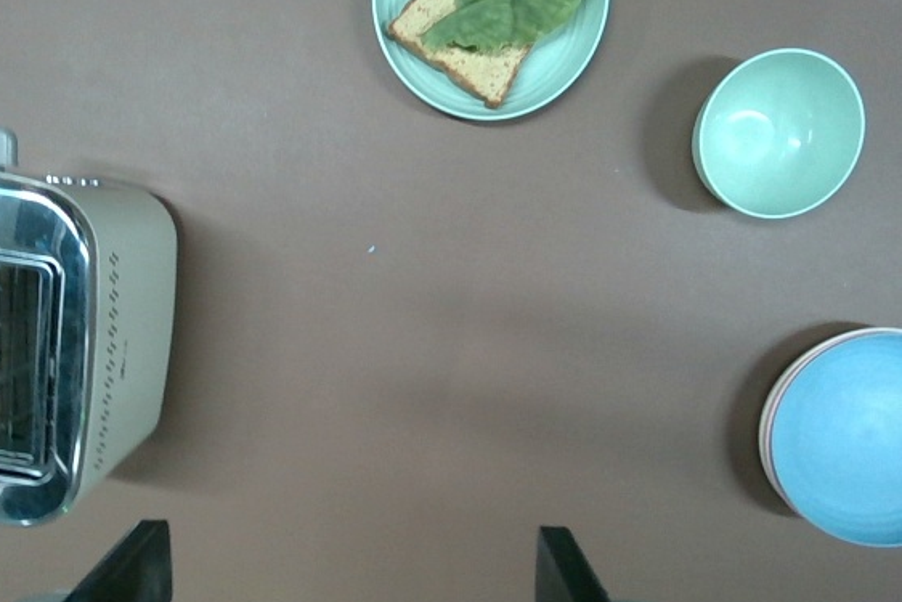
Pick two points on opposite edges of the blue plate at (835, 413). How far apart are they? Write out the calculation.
Real size ≈ 19.2 cm
Edges: (835, 339), (835, 535)
Size in the image = 535 - 339 = 196 px
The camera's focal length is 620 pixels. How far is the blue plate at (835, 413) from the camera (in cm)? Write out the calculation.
Distance = focal length * real size / size in the image = 620 * 19.2 / 196 = 60.7 cm
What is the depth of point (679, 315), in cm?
59.0
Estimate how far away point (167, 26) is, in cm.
55.1
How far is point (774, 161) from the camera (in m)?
0.549
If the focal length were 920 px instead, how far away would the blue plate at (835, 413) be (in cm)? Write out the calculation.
Distance = focal length * real size / size in the image = 920 * 19.2 / 196 = 90.1 cm
